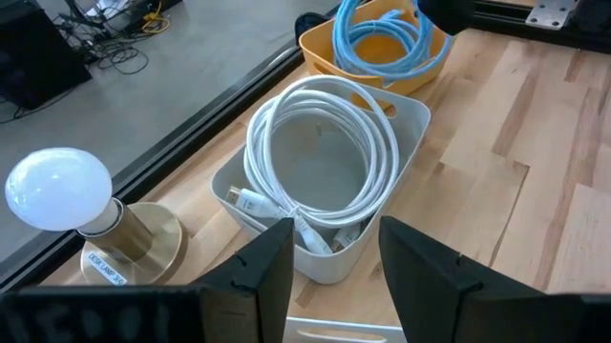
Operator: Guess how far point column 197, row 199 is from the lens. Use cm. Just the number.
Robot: 37.1
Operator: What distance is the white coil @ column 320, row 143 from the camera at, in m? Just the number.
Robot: 0.393
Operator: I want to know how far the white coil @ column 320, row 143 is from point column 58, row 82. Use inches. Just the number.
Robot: 101.2
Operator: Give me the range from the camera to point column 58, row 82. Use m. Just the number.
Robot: 2.153
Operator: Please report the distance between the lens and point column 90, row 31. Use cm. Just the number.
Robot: 257.5
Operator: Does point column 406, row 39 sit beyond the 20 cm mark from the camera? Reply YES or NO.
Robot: YES
